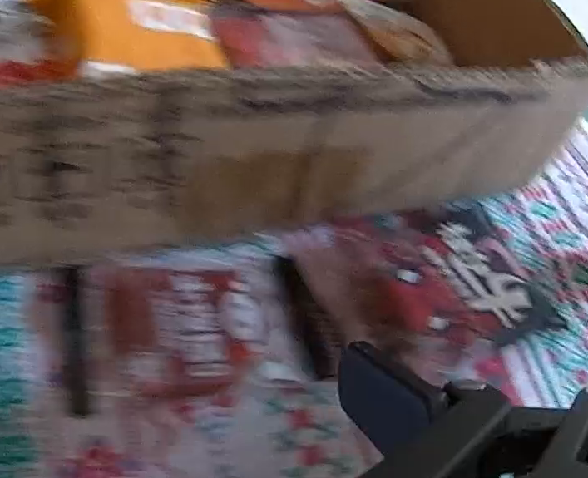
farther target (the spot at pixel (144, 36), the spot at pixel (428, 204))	spot at pixel (428, 204)
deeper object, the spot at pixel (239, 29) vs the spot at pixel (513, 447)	spot at pixel (239, 29)
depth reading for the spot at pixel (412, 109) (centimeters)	17
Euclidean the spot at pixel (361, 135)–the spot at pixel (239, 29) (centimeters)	8
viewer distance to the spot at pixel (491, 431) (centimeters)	9
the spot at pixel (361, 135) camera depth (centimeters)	18
